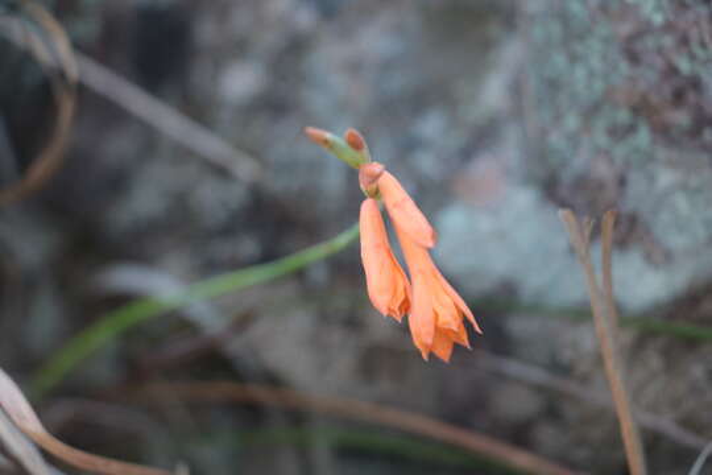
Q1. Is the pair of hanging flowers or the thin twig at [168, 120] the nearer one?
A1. pair of hanging flowers

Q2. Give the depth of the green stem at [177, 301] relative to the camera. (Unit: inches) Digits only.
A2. 10.3

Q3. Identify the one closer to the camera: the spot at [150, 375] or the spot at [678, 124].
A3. spot at [678, 124]

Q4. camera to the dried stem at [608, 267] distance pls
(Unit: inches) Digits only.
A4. 7.9

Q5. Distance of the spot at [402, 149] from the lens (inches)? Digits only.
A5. 10.9

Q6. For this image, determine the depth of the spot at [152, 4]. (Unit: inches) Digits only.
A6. 11.9

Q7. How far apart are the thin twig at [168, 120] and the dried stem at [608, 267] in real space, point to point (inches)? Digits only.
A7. 5.7

